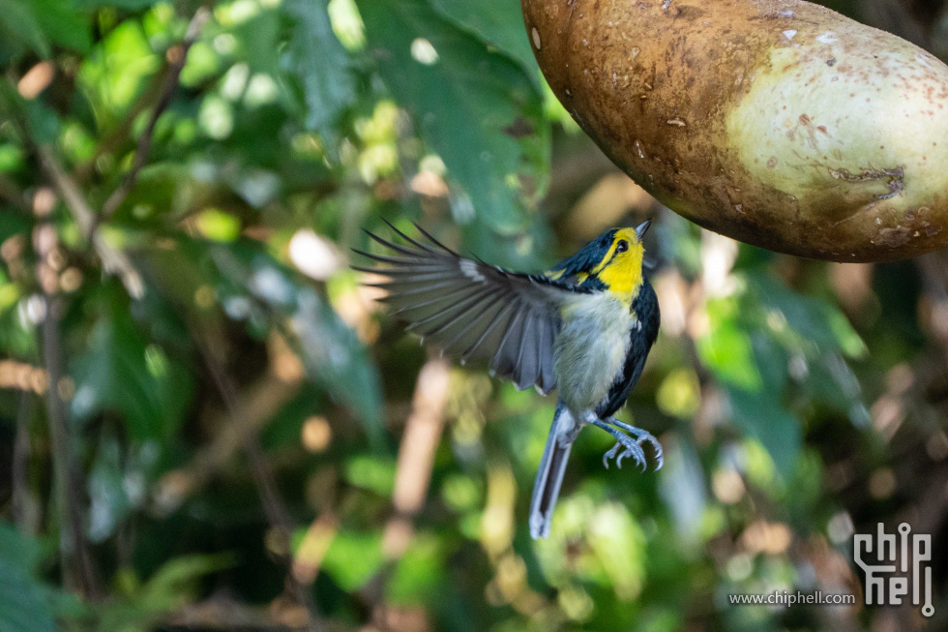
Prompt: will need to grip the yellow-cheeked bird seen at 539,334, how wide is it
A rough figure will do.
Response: approximately 13 cm

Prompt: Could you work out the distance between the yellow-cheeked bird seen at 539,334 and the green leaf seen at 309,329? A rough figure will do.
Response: approximately 20 cm

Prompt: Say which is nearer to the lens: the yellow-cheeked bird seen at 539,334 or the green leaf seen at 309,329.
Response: the yellow-cheeked bird

